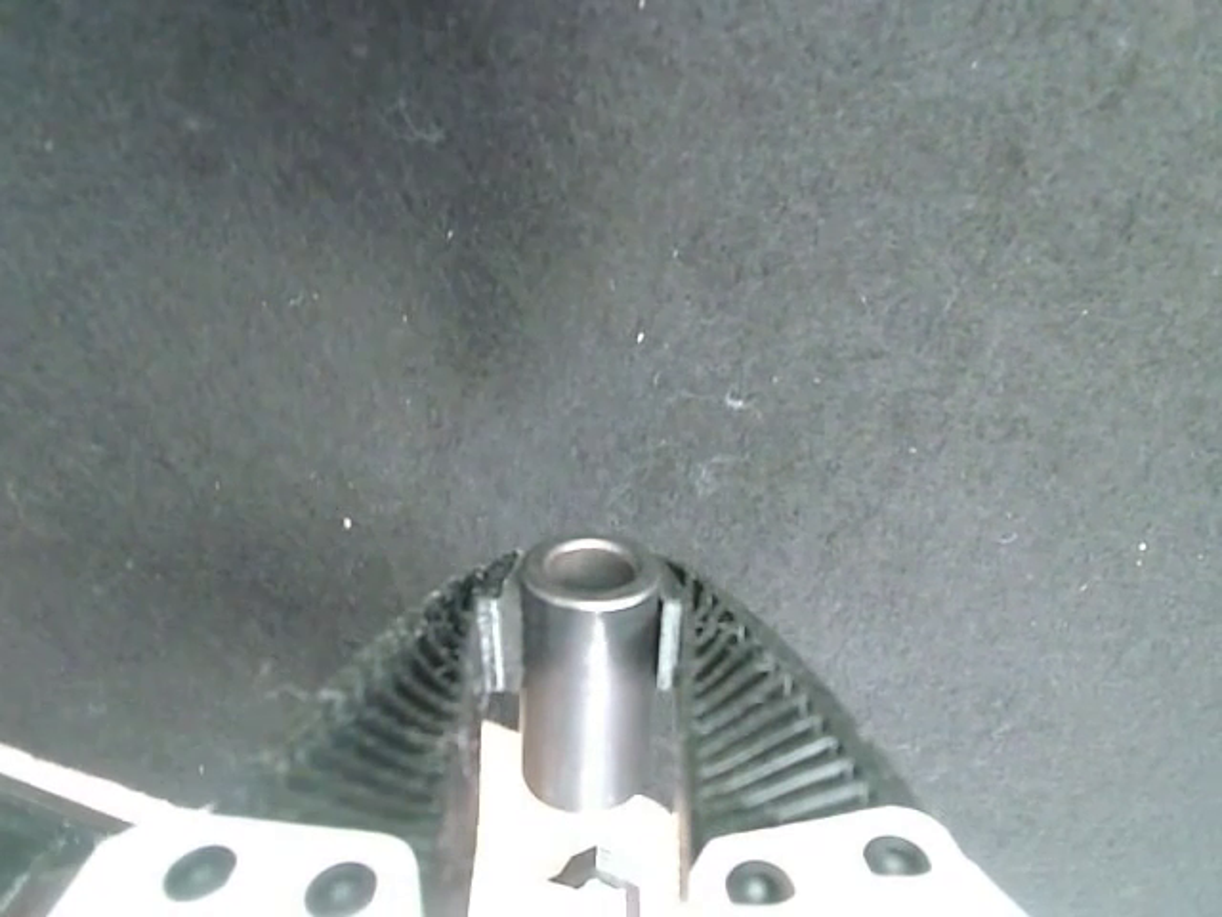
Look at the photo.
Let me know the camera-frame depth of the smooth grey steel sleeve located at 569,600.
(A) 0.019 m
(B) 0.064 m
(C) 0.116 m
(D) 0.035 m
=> (C) 0.116 m
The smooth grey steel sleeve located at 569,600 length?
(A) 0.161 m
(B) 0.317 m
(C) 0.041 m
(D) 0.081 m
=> (C) 0.041 m
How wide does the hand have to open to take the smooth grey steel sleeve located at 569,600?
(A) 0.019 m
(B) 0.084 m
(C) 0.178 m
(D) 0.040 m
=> (A) 0.019 m
